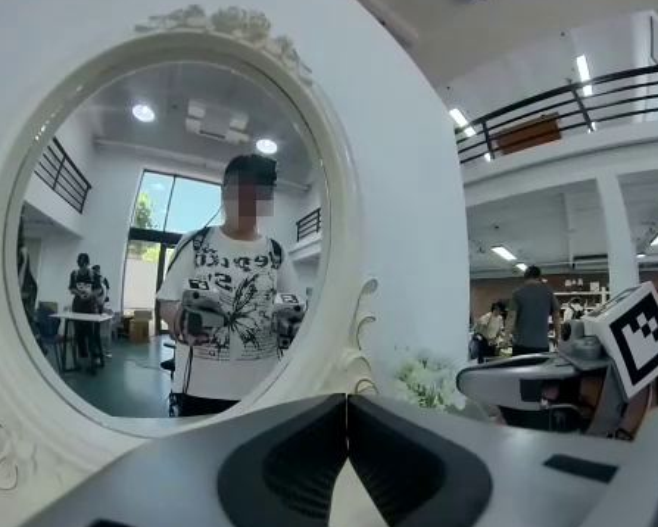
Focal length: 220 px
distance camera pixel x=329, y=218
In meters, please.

0.356 meters from the camera.

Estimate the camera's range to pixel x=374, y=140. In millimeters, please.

About 468 millimeters from the camera.

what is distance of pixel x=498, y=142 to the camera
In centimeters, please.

That's 251.2 centimeters.

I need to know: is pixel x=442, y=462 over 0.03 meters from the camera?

Yes.

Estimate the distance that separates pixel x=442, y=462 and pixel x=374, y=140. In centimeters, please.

My estimate is 54.5 centimeters.

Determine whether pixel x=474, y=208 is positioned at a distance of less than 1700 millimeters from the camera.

No.

